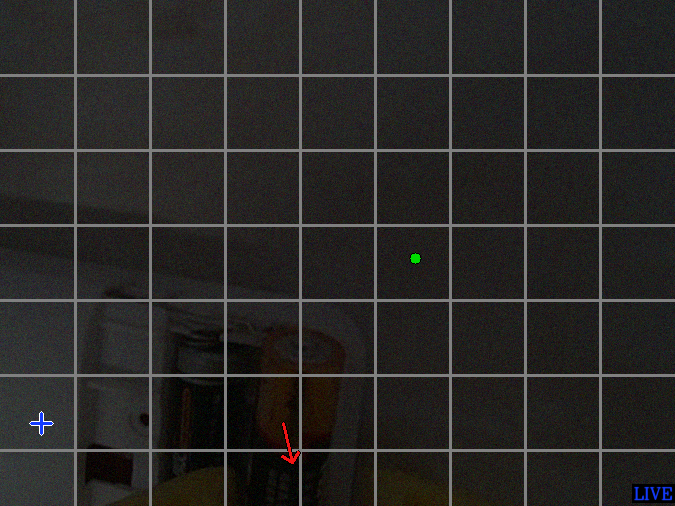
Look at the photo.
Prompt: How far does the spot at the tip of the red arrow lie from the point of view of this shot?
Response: 8.7 centimeters from the camera.

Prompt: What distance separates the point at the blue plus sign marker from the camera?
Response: Looks like 9.4 centimeters.

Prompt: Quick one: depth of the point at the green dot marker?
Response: Close to 9.6 centimeters.

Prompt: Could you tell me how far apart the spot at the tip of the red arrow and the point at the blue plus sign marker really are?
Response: I get 3.7 centimeters.

